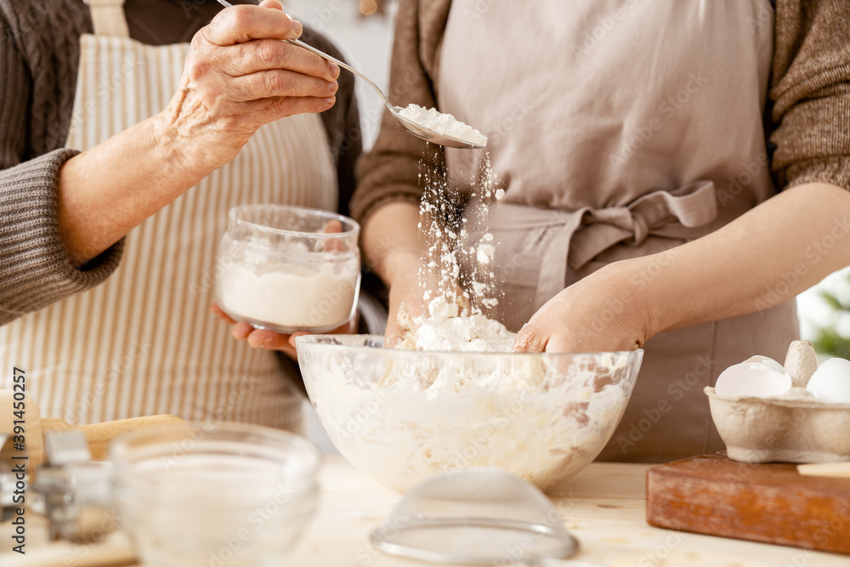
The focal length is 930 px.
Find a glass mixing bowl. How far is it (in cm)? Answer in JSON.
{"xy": [464, 406], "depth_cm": 61.7}
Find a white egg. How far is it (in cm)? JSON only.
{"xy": [752, 381], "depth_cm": 62.3}
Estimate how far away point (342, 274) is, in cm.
84.5
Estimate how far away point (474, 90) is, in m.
0.879
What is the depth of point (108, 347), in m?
0.924
